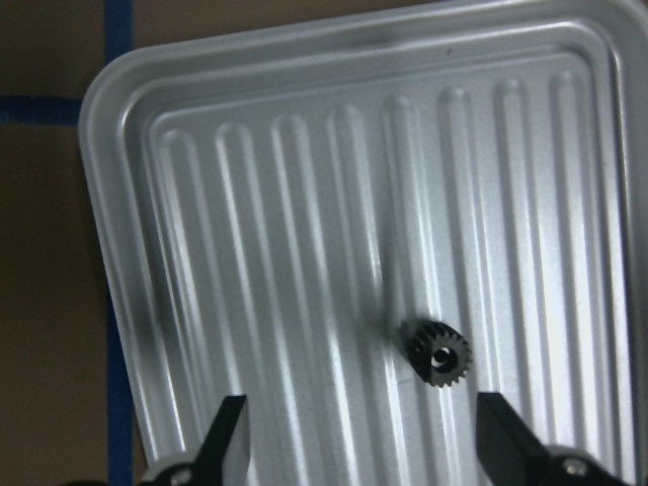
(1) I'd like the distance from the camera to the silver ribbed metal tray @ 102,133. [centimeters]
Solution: About 16.6 cm
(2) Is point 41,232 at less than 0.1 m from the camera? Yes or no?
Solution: No
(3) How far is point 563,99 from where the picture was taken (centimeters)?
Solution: About 17.2 cm
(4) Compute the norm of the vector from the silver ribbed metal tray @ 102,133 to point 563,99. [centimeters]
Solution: About 16.7 cm
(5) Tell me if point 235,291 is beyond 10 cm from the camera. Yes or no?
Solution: Yes
